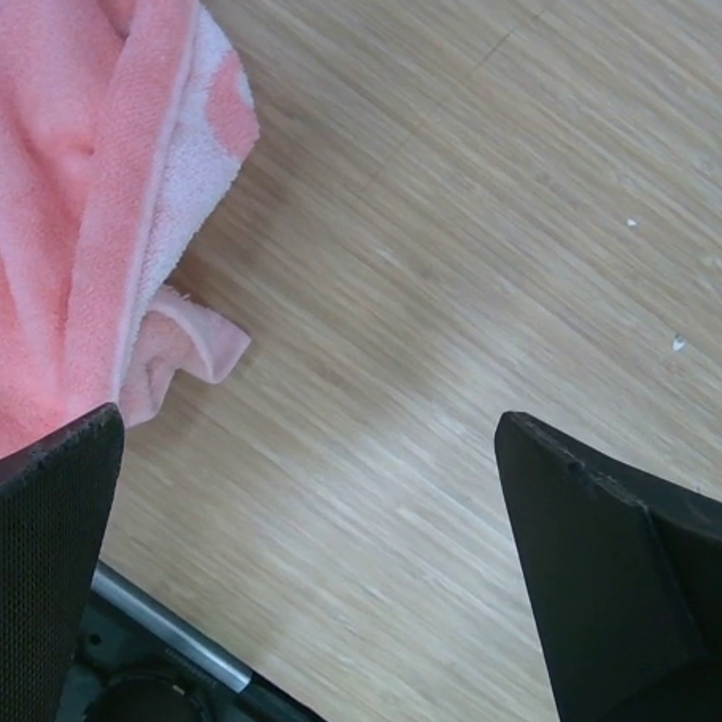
Should the jaws be shifted right to match up with the towel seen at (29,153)? Answer yes or no.
=> no
Would a 9 centimeters advance of the TCP along its approach vector fall short of the towel? Answer yes or no.
=> yes
